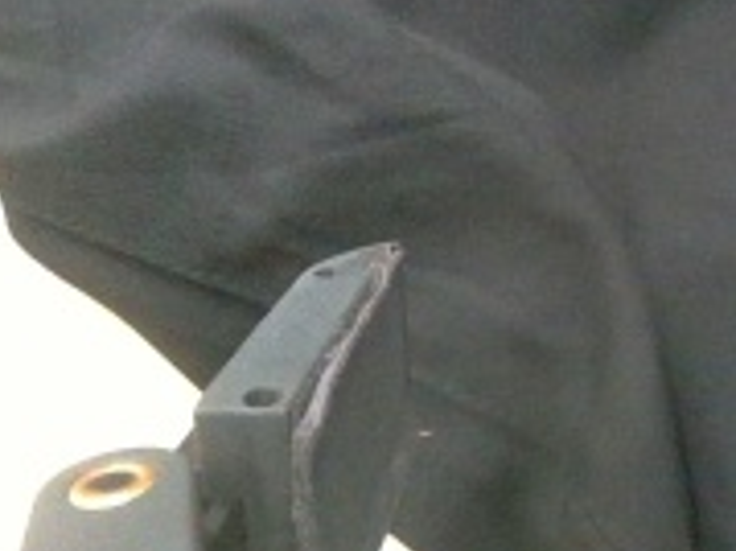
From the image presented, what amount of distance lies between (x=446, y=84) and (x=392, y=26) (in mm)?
22

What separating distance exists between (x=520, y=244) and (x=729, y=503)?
2.59 inches

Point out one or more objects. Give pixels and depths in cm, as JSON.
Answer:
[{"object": "cloth", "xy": [618, 129], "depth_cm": 19.7}]

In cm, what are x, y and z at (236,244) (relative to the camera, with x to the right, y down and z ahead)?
(-2.5, -0.6, 18.9)

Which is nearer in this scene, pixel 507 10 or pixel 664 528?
pixel 664 528

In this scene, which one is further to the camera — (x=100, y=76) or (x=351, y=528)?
(x=100, y=76)

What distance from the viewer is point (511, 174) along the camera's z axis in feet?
0.606

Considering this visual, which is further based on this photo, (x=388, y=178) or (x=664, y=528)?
(x=388, y=178)

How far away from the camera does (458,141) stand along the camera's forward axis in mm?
190

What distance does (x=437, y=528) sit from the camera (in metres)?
0.147

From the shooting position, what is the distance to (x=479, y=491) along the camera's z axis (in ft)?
0.494

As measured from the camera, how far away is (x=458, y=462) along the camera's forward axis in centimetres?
15.5

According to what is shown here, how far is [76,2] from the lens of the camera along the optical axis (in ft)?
0.758

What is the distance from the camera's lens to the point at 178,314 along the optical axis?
0.183 m

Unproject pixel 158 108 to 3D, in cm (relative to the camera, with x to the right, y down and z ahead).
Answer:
(-4.3, -3.6, 20.4)

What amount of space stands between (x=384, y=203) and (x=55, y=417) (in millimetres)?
72

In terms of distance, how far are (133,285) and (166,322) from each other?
1.1cm

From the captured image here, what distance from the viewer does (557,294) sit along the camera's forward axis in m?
0.174
